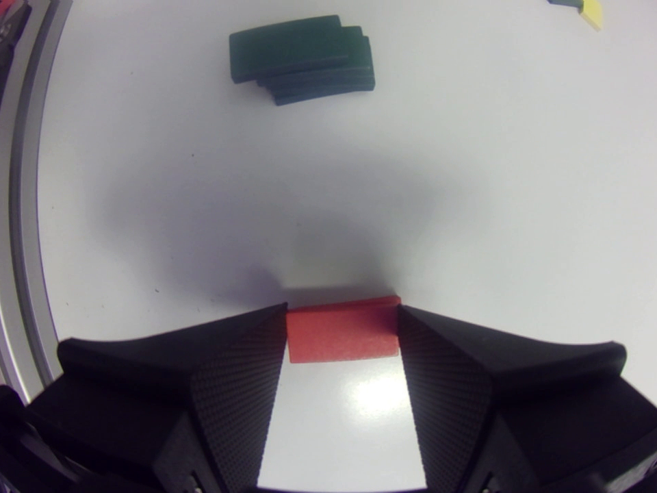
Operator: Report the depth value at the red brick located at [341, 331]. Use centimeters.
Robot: About 14.1 cm.
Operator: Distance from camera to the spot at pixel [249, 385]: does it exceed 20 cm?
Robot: Nope.
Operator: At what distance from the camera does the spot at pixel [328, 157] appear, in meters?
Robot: About 0.123 m.
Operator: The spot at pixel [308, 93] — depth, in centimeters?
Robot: About 11.6 cm.
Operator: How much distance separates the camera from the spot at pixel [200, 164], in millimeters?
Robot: About 122 mm.
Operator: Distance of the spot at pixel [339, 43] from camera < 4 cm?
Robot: Nope.
